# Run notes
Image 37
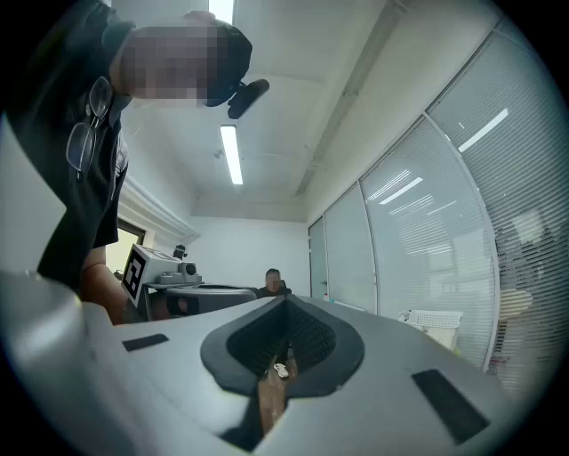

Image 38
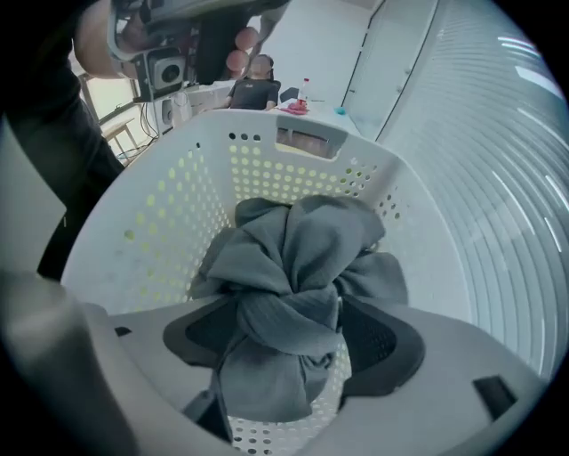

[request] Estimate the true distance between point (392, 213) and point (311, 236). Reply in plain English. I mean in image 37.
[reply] Point (392, 213) and point (311, 236) are 2.17 m apart.
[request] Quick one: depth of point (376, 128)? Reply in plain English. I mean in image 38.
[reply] The depth of point (376, 128) is 0.52 m.
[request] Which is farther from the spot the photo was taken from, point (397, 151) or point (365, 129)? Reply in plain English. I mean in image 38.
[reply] Measured from the camera, the farther of point (397, 151) and point (365, 129) is point (365, 129).
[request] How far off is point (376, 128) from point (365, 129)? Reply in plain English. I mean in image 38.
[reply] In the real scene, point (365, 129) and point (376, 128) are separated by 0.17 m, point to point.
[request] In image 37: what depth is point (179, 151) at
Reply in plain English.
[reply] From the lens, point (179, 151) is about 2.06 m away.
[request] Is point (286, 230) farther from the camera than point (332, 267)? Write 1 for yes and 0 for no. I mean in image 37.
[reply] 1
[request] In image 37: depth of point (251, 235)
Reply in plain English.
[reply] Point (251, 235) sits 3.17 m from the camera.
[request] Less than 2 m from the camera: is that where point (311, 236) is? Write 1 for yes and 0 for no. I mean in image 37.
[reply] 0
